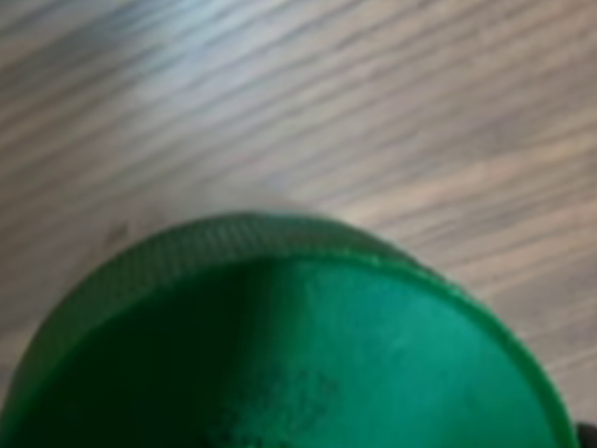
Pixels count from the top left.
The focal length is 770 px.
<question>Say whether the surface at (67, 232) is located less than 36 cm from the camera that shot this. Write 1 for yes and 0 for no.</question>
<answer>1</answer>
